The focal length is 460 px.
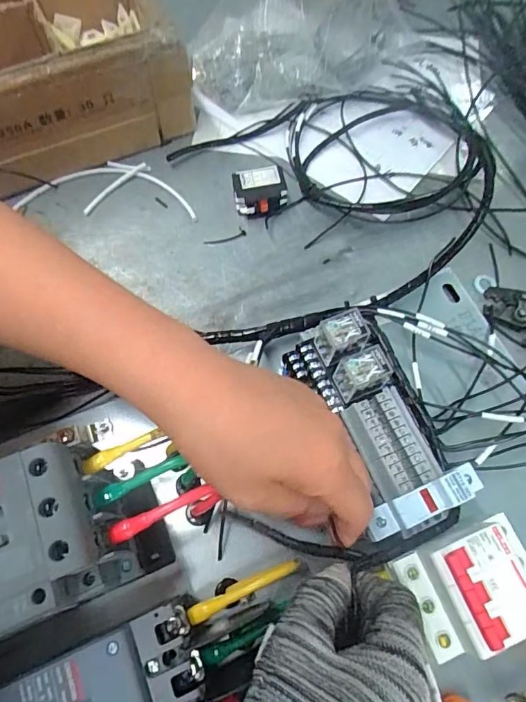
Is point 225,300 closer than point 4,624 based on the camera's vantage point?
No

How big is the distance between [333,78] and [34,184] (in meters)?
0.32

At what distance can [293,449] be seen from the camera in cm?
22.4

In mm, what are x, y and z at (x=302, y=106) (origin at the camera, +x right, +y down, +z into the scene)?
(41, -252, 470)

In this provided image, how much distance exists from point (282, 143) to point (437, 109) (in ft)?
0.54

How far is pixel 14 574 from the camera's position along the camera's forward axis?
0.662ft

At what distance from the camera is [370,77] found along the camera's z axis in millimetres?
513

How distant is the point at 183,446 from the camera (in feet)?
0.76

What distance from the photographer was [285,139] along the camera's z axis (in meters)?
0.46

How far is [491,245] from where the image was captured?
1.390 feet

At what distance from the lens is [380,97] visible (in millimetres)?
485

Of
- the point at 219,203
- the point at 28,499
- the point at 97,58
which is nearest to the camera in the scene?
the point at 28,499

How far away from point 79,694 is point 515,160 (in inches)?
22.26

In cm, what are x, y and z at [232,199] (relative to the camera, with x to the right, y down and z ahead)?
(-3.0, -14.5, 43.8)

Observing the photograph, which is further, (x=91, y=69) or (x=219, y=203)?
(x=219, y=203)

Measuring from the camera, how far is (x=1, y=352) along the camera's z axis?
378mm

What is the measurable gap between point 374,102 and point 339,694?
1.685 ft

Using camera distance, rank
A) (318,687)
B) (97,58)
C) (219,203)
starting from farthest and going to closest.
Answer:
(219,203), (97,58), (318,687)

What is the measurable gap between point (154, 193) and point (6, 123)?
13.0 centimetres

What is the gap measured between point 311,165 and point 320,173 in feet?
0.04

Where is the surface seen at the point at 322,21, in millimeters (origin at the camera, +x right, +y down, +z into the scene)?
(65, -362, 501)

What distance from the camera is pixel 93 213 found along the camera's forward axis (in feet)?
1.42

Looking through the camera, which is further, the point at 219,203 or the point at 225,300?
the point at 219,203
